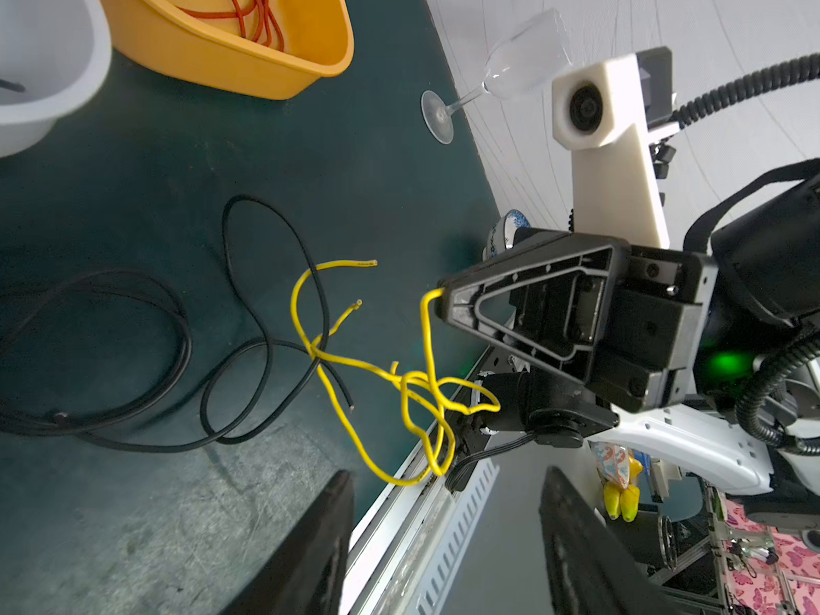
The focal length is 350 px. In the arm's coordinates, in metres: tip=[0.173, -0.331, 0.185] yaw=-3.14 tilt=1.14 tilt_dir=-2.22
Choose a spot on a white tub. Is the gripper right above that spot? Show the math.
White tub: at (36, 41)
Where the gripper would land: (188, 460)
Gap right in the picture ≈ -0.106 m
Gap up in the picture ≈ 0.174 m
Picture right, in the arm's axes = (cos(yaw), sin(yaw)) = (cos(-3.14), sin(-3.14)) = (-1.000, -0.002)
Picture up, in the arm's axes = (-sin(yaw), cos(yaw)) = (0.002, -1.000)
Move = gap right * picture right + gap up * picture up = -0.106 * (-1.000, -0.002) + 0.174 * (0.002, -1.000) = (0.106, -0.174) m
New position = tip + move = (0.173, -0.331) + (0.106, -0.174) = (0.279, -0.505) m
Length of the move = sqrt(0.106^2 + (-0.174)^2) = 0.204 m
Lined up (within 0.02 m)? 0.204 >= 0.02, so no
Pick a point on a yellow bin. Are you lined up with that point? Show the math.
Yellow bin: at (191, 49)
Where the gripper would land: (188, 460)
Gap right in the picture ≈ -0.057 m
Gap up in the picture ≈ 0.202 m
Picture right, in the arm's axes = (cos(yaw), sin(yaw)) = (cos(-3.14), sin(-3.14)) = (-1.000, -0.002)
Picture up, in the arm's axes = (-sin(yaw), cos(yaw)) = (0.002, -1.000)
Move = gap right * picture right + gap up * picture up = -0.057 * (-1.000, -0.002) + 0.202 * (0.002, -1.000) = (0.057, -0.202) m
New position = tip + move = (0.173, -0.331) + (0.057, -0.202) = (0.230, -0.533) m
Length of the move = sqrt(0.057^2 + (-0.202)^2) = 0.210 m
Lined up (within 0.02 m)? 0.210 >= 0.02, so no
